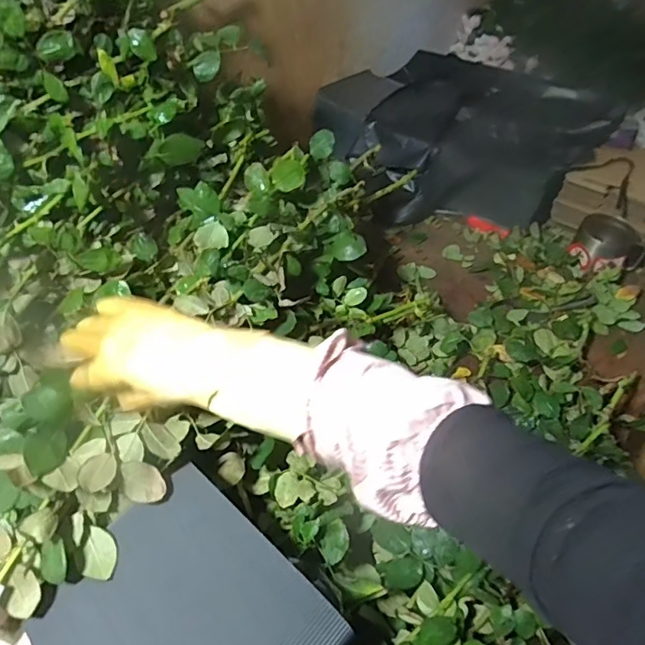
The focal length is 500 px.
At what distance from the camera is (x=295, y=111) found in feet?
3.883

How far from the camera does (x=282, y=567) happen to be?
476 millimetres

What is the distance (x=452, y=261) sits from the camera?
100.1cm

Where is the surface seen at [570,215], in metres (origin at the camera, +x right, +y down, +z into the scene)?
(0.513, -0.221, 1.033)

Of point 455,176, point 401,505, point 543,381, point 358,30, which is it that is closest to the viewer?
point 401,505

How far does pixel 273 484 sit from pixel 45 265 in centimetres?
39.6

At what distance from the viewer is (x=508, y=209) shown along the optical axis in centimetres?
106.5

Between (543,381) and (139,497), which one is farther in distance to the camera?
(543,381)

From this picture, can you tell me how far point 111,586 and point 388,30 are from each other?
148.0cm

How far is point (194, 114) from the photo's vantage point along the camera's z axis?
2.531ft

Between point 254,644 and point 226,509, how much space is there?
0.438ft

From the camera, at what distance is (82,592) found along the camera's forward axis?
0.491 metres

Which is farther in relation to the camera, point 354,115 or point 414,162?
point 354,115

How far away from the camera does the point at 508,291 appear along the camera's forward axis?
967 millimetres

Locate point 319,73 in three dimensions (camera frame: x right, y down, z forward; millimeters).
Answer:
(-6, -592, 1187)

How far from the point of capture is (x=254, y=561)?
0.489 m

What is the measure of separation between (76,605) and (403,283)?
71.8 cm

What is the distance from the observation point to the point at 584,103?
1126 millimetres

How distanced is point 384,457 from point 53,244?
476 mm

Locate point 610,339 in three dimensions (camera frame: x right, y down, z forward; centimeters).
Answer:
(52.0, 3.1, 90.3)

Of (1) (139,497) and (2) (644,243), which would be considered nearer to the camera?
(1) (139,497)

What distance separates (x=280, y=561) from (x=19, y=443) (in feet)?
0.927

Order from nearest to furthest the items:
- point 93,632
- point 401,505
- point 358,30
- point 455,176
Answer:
point 401,505, point 93,632, point 455,176, point 358,30
